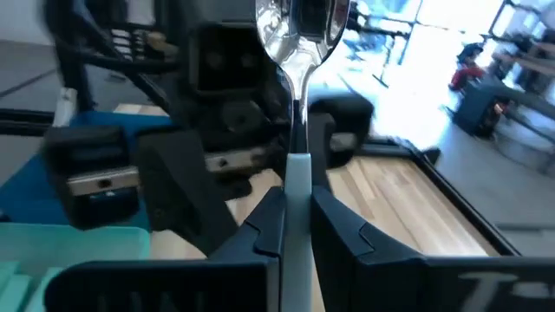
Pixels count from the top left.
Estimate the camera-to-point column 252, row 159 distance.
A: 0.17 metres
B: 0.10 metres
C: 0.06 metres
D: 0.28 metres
A
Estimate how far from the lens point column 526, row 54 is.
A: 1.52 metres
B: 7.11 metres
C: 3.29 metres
C
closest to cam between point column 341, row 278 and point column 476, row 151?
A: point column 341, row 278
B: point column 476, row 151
A
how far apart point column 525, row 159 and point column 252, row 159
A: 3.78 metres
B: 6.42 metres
A
